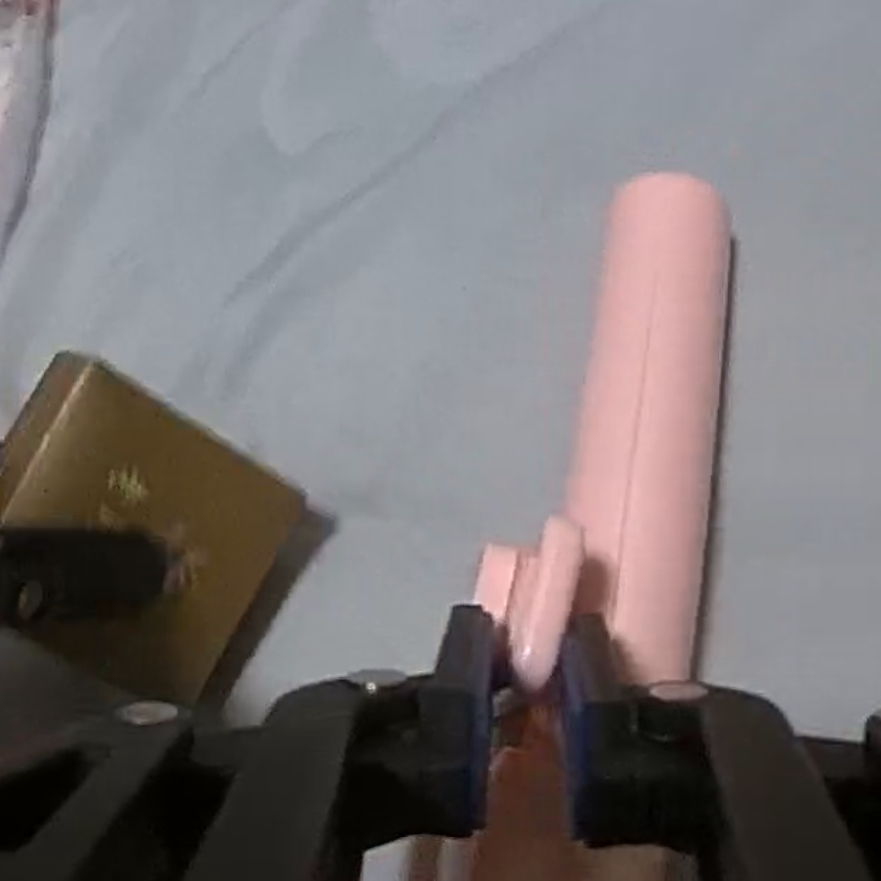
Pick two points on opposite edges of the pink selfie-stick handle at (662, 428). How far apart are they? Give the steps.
Real span ≈ 2.7 cm
Edges: (579, 420), (715, 434)
Span in pixels = √((715 − 579)² + (434 − 420)²) = 137 px
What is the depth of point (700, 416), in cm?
20.4
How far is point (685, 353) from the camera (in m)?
0.21
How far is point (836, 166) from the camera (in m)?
0.24
